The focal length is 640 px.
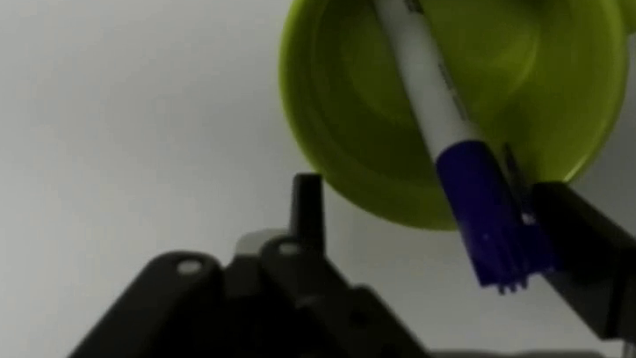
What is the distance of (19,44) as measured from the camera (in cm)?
27.5

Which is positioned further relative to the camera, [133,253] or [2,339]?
[2,339]

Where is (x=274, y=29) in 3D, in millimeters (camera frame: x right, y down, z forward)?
(-18, -60, 257)

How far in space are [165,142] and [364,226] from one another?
94 millimetres

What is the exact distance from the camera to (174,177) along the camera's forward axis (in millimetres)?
284

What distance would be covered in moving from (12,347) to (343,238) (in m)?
0.181

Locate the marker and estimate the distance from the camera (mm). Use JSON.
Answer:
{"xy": [423, 69], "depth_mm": 182}

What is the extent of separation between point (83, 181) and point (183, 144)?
0.052 m

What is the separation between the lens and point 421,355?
90 mm

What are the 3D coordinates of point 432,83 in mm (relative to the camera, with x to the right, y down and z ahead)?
(32, -27, 181)

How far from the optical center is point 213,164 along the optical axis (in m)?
0.279

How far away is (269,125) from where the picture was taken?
0.269 m

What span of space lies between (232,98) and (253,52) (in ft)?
0.071

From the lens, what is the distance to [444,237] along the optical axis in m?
0.272

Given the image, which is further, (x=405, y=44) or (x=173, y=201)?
(x=173, y=201)

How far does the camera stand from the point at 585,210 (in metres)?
0.143

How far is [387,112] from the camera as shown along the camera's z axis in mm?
217

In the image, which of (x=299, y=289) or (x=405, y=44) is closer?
(x=299, y=289)
